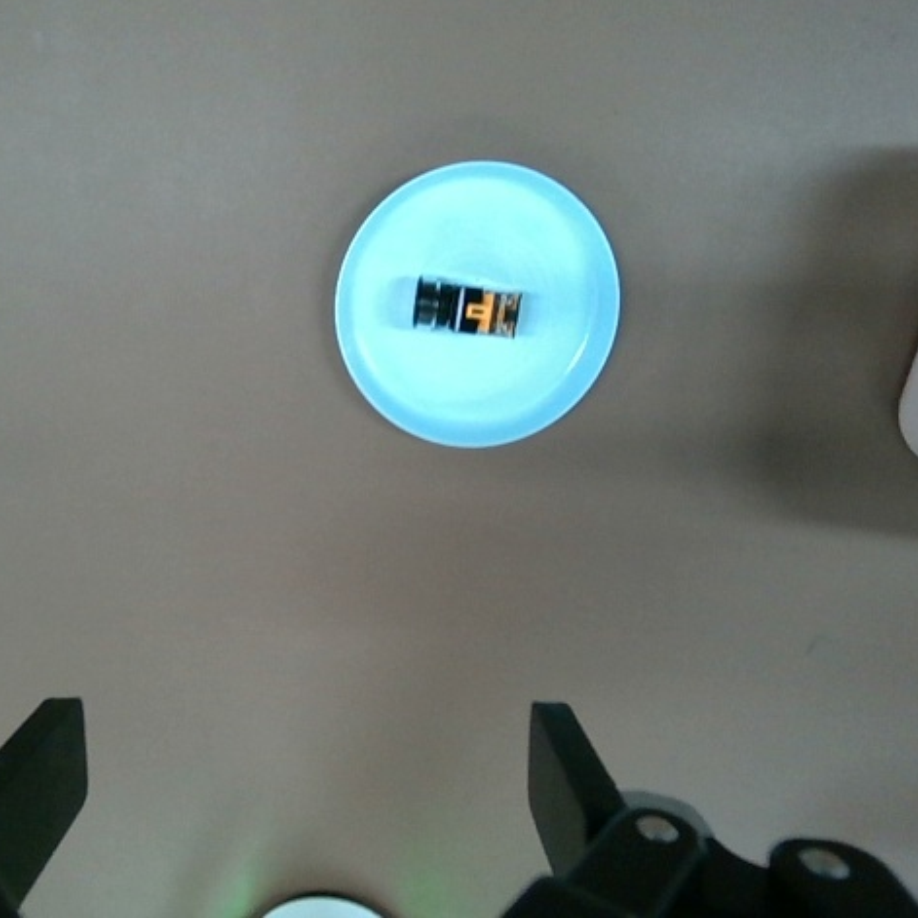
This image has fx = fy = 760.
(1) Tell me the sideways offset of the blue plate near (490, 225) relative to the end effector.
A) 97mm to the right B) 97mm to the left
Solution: A
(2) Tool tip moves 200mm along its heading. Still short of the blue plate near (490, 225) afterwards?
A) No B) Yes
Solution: B
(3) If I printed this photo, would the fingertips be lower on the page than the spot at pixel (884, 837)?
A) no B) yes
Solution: A
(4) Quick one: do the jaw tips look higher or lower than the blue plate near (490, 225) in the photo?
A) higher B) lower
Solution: B
